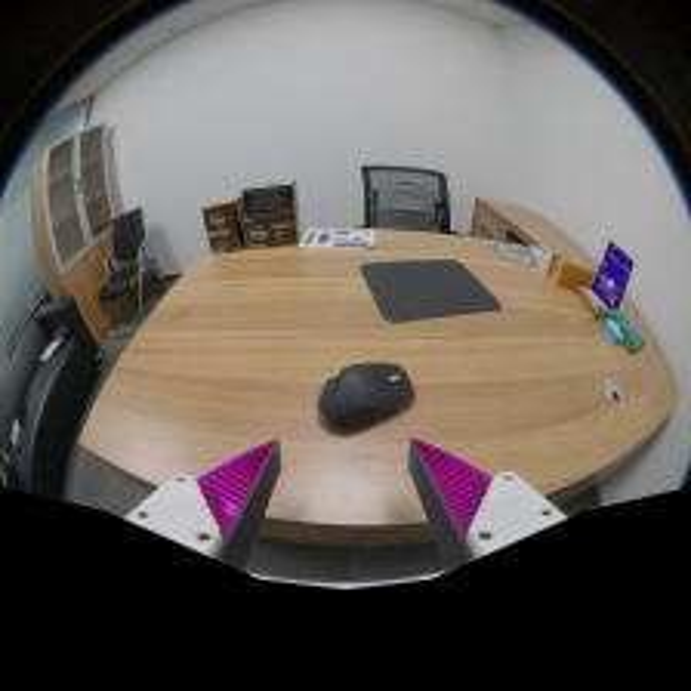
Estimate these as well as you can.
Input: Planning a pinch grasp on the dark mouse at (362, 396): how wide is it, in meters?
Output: Something like 0.070 meters.
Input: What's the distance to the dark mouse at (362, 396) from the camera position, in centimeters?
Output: 28.7 centimeters from the camera.
